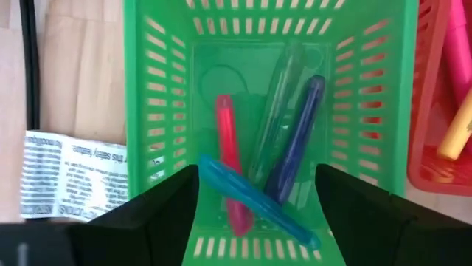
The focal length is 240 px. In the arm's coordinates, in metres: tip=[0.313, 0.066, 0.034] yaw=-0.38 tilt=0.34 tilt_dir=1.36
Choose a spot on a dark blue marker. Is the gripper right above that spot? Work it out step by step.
Dark blue marker: pixel (301, 133)
Where the gripper would land: (258, 164)
Gap right in the picture ≈ 0.025 m
Gap up in the picture ≈ 0.020 m
Picture right, in the arm's axes = (cos(yaw), sin(yaw)) = (cos(-0.38), sin(-0.38)) = (0.929, -0.371)
Picture up, in the arm's axes = (-sin(yaw), cos(yaw)) = (0.371, 0.929)
Move = gap right · picture right + gap up · picture up = 0.025 · (0.929, -0.371) + 0.020 · (0.371, 0.929) = (0.031, 0.009) m
Target = tip + move = (0.313, 0.066) + (0.031, 0.009) = (0.344, 0.075) m
Length of the move = √(0.031² + 0.009²) = 0.032 m
Lined up (within 0.02 m)? 0.032 ≥ 0.02, so no
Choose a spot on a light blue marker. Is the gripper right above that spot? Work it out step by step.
Light blue marker: pixel (254, 201)
Where the gripper would land: (258, 164)
Gap right in the picture ≈ -0.002 m
Gap up in the picture ≈ -0.018 m
Picture right, in the arm's axes = (cos(yaw), sin(yaw)) = (cos(-0.38), sin(-0.38)) = (0.929, -0.371)
Picture up, in the arm's axes = (-sin(yaw), cos(yaw)) = (0.371, 0.929)
Move = gap right · picture right + gap up · picture up = -0.002 · (0.929, -0.371) + (-0.018) · (0.371, 0.929) = (-0.009, -0.016) m
Target = tip + move = (0.313, 0.066) + (-0.009, -0.016) = (0.304, 0.050) m
Length of the move = √((-0.009)² + (-0.016)²) = 0.018 m
Lined up (within 0.02 m)? 0.018 < 0.02, so yes
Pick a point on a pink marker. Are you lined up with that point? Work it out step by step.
Pink marker: pixel (227, 140)
Where the gripper would land: (258, 164)
Gap right in the picture ≈ -0.019 m
Gap up in the picture ≈ 0.015 m
Picture right, in the arm's axes = (cos(yaw), sin(yaw)) = (cos(-0.38), sin(-0.38)) = (0.929, -0.371)
Picture up, in the arm's axes = (-sin(yaw), cos(yaw)) = (0.371, 0.929)
Move = gap right · picture right + gap up · picture up = -0.019 · (0.929, -0.371) + 0.015 · (0.371, 0.929) = (-0.012, 0.021) m
Target = tip + move = (0.313, 0.066) + (-0.012, 0.021) = (0.301, 0.087) m
Length of the move = √((-0.012)² + 0.021²) = 0.024 m
Lined up (within 0.02 m)? 0.024 ≥ 0.02, so no
